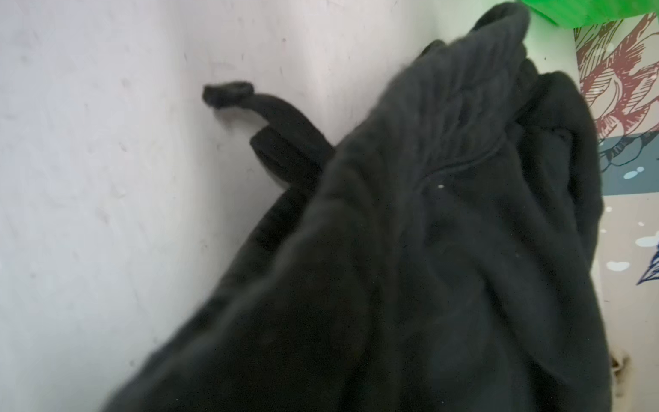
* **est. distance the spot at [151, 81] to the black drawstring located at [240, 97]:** 2.6cm
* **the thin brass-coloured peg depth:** not visible
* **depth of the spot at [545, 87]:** 13.6cm
